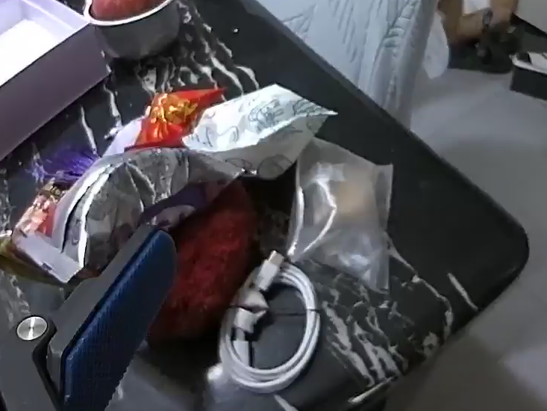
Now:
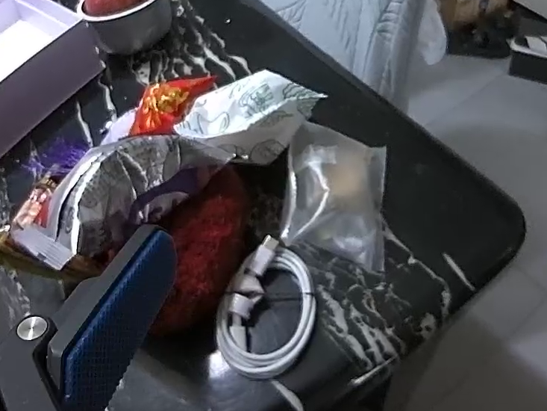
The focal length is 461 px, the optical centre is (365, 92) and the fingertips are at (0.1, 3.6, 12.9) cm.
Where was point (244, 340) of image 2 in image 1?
[247, 354]
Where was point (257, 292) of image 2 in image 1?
[261, 307]
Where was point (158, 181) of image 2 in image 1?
[166, 194]
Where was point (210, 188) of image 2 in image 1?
[217, 203]
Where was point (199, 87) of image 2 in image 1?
[207, 99]
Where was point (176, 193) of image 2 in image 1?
[184, 207]
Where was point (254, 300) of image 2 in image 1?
[258, 315]
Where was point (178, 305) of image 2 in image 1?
[186, 317]
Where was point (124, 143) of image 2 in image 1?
[133, 155]
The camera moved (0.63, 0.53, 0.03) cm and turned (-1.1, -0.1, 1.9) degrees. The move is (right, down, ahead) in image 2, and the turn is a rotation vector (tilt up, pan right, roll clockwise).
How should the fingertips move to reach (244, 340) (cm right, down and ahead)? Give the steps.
Same point in image 1: (247, 354)
Lens distortion: large, but it mostly cancels out here
Corrected for the turn = (247, 354) rotated by (1.1, 0.1, -1.9) degrees = (258, 346)
Disparity in x = 258 - 244 = 14 px
Pixels from centre = 258 - 365 = -107 px
Depth = (focal length * move right - pixels from centre * move ahead) / disparity = (461 * 0.63 - (-107) * 0.03) / 14 = (290.43 - (-3.21)) / 14 = 293.64 / 14 = 21.0 cm
Right of the camera: about -6.3 cm
Down from the camera: about 13.0 cm
Offset = (right, down, depth) - fingertips = (-6.3, 13.0, 21.0) - (0.1, 3.6, 12.9) = (-6.4, 9.4, 8.1) cm
Between the fingers? no
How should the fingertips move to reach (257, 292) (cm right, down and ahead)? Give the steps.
Same point in image 1: (261, 307)
Lens distortion: large, but it mostly cancels out here
Corrected for the turn = (261, 307) rotated by (1.1, 0.1, -1.9) degrees = (270, 300)
Disparity in x = 270 - 257 = 13 px
Pixels from centre = 270 - 365 = -95 px
Depth = (focal length * move right - pixels from centre * move ahead) / disparity = (461 * 0.63 - (-95) * 0.03) / 13 = (290.43 - (-2.85)) / 13 = 293.28 / 13 = 22.6 cm
Right of the camera: about -5.8 cm
Down from the camera: about 10.7 cm
Offset = (right, down, depth) - fingertips = (-5.8, 10.7, 22.6) - (0.1, 3.6, 12.9) = (-5.9, 7.1, 9.7) cm
Between the fingers? no
